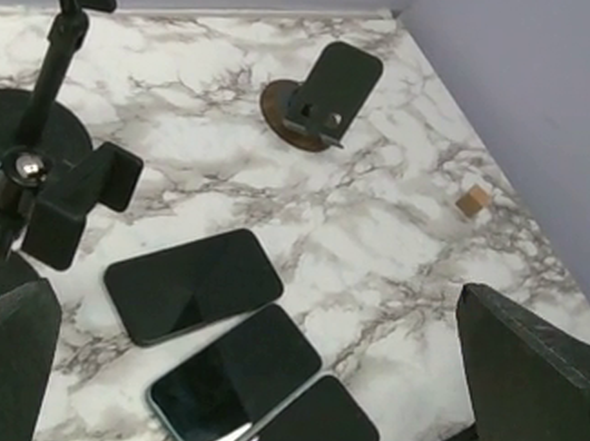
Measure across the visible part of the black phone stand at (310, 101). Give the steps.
True span: about 12.0 cm
Edge pixels: (287, 142), (345, 43)
Span in the image = sqrt((345 - 287)^2 + (142 - 43)^2) = 115 px
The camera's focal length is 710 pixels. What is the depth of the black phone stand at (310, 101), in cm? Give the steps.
Distance = focal length * true span / span in the image = 710 * 12.0 / 115 = 74.1 cm
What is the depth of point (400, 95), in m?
0.89
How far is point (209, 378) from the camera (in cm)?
53.5
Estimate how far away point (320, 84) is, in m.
0.69
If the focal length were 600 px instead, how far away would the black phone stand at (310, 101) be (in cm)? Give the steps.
Distance = focal length * true span / span in the image = 600 * 12.0 / 115 = 62.6 cm
